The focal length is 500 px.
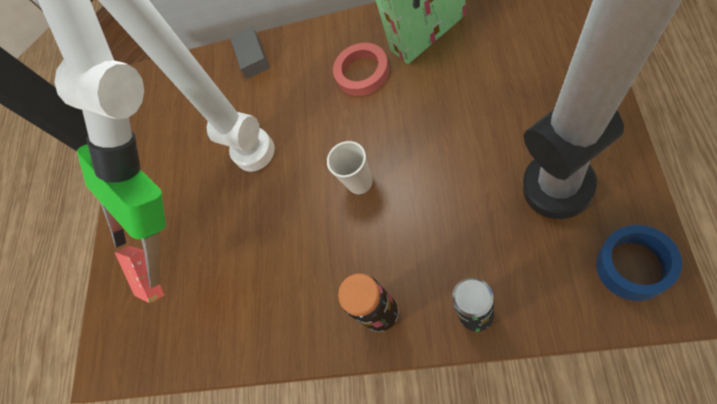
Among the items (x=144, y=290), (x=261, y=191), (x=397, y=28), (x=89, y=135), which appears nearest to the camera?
(x=89, y=135)

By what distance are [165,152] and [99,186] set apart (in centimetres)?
40.4

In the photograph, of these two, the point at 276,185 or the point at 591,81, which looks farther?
the point at 276,185

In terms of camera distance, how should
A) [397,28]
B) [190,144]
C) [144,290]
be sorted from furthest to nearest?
[190,144]
[397,28]
[144,290]

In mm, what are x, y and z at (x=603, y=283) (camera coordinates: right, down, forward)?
(366, 122, 741)

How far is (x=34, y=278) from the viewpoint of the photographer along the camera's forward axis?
2.179 meters

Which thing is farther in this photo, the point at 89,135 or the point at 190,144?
the point at 190,144

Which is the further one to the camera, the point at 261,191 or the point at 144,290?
the point at 261,191

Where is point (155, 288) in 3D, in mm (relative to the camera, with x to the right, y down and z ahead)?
(-320, 136, 781)

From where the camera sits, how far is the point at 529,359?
156.6 centimetres

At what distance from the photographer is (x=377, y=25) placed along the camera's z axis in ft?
3.420

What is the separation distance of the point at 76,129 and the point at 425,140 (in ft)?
5.693

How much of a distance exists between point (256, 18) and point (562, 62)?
0.805 meters

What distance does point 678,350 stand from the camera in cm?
147.5

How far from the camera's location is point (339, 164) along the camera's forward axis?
34.28 inches

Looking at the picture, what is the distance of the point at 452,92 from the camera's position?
3.065ft

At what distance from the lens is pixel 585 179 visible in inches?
30.44

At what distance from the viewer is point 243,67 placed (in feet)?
3.424

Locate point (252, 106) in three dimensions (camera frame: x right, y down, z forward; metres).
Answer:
(-0.223, -0.201, 1.043)

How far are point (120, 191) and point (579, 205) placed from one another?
2.155 ft

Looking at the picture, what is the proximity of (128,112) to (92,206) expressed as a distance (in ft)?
6.295

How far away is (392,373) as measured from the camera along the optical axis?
1653 millimetres

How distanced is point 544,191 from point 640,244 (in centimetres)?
15.8
